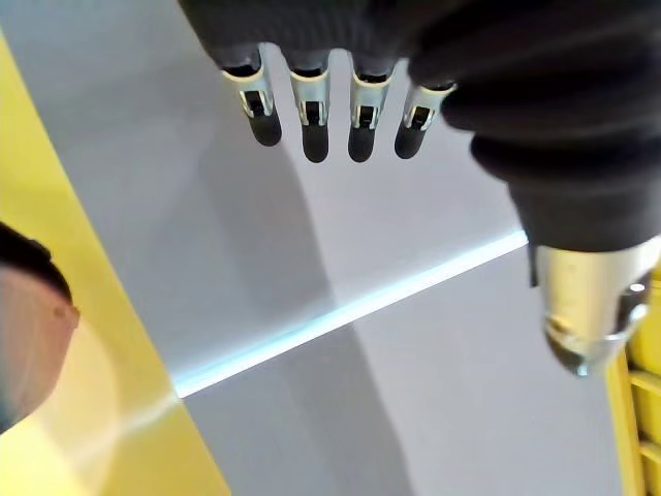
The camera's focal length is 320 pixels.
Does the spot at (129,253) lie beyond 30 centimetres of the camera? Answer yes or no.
Yes.
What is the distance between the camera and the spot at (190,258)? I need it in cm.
About 60.7 centimetres.
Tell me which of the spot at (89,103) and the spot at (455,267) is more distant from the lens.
The spot at (455,267).
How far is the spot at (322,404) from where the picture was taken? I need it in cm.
About 71.1 centimetres.
